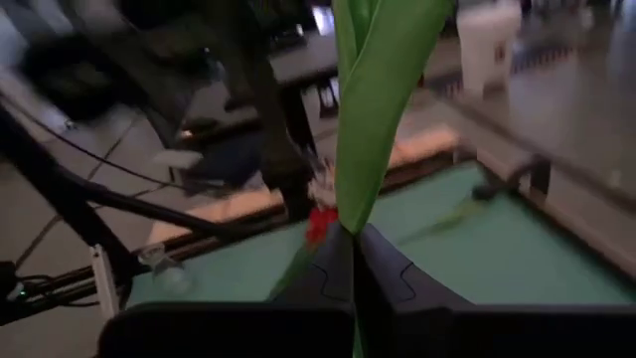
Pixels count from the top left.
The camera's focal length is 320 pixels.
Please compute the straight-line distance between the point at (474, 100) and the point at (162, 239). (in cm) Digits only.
282.9
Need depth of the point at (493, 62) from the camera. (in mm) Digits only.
2733
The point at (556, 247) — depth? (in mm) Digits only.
469
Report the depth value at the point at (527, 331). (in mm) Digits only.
36
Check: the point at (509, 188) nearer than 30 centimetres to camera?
No
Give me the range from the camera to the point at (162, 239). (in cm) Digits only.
69.8
